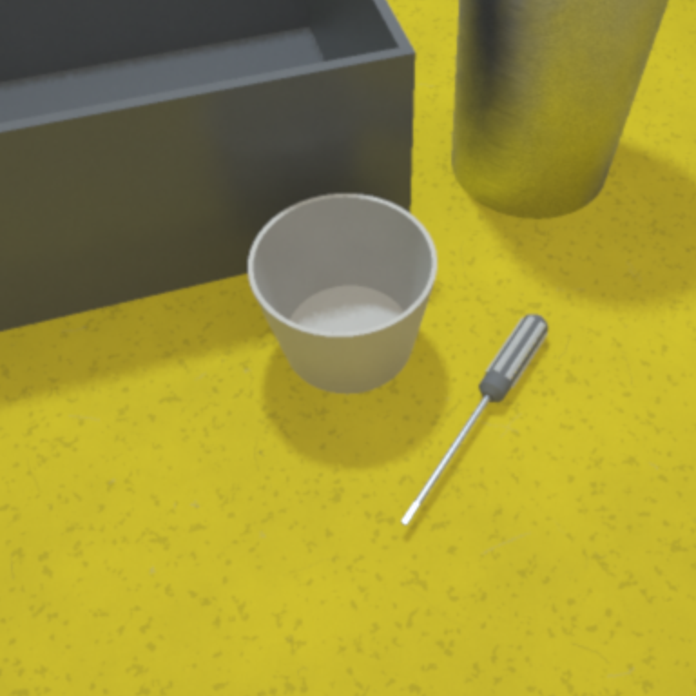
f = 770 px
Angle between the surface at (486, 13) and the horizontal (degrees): 88°
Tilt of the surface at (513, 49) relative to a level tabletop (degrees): 88°
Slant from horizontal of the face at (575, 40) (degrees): 88°
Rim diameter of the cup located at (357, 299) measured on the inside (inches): 3 inches
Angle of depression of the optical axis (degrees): 55°
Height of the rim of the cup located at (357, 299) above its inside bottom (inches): 2 inches
